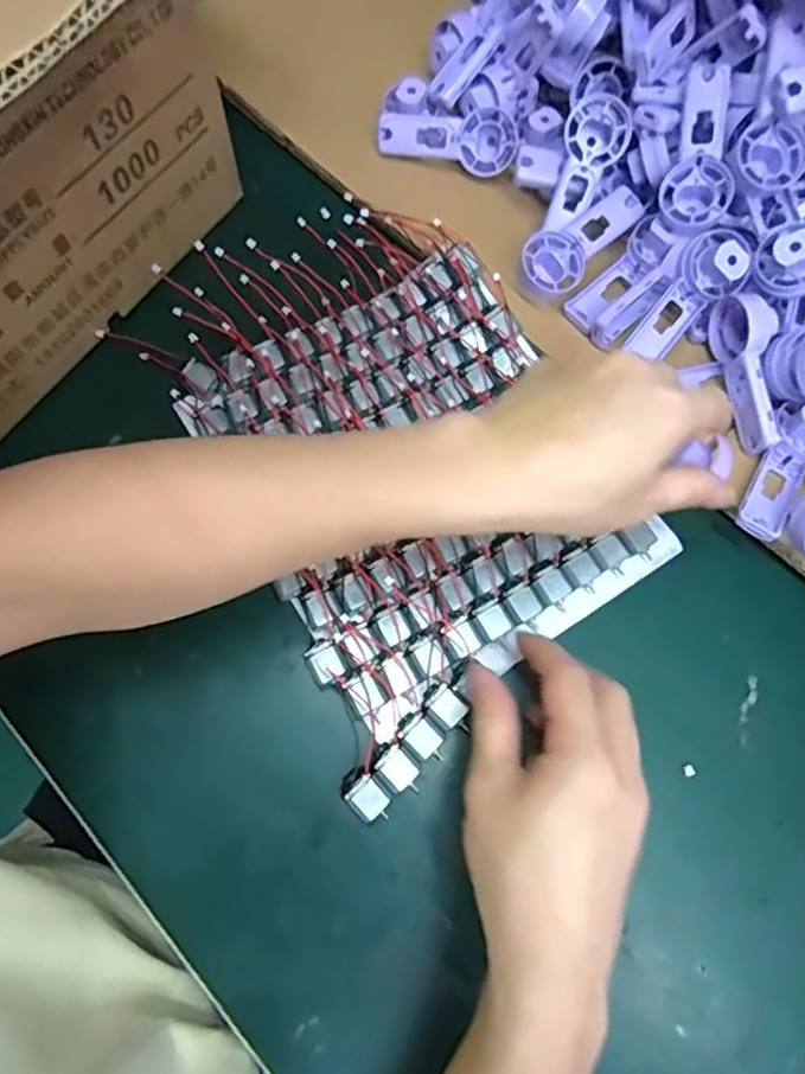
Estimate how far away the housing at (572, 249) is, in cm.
42.0
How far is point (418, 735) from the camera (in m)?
0.338
